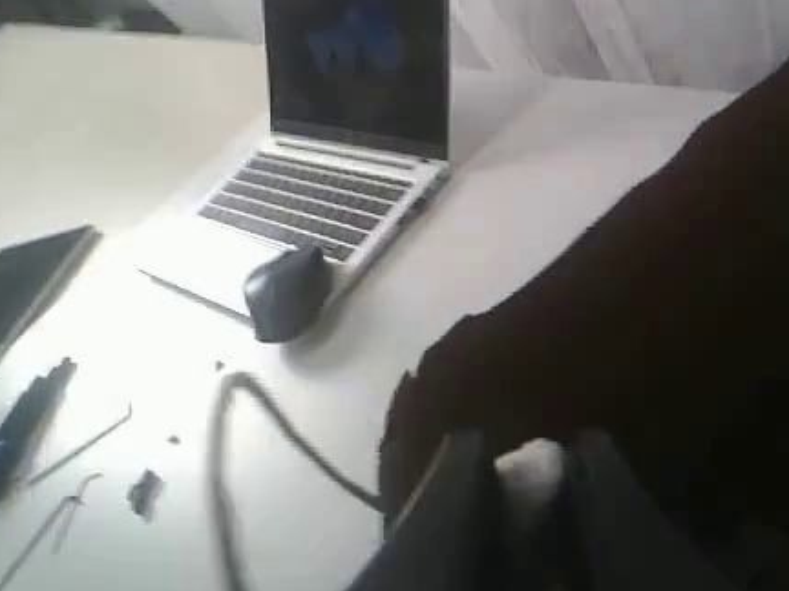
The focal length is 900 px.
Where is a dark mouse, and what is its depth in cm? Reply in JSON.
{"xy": [285, 289], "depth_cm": 73.4}
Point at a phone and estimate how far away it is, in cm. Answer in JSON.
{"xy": [2, 298], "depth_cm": 99.7}
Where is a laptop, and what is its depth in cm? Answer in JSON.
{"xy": [340, 108], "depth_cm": 91.4}
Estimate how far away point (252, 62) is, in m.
1.181
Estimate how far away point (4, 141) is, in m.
1.362
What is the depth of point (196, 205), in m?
0.966
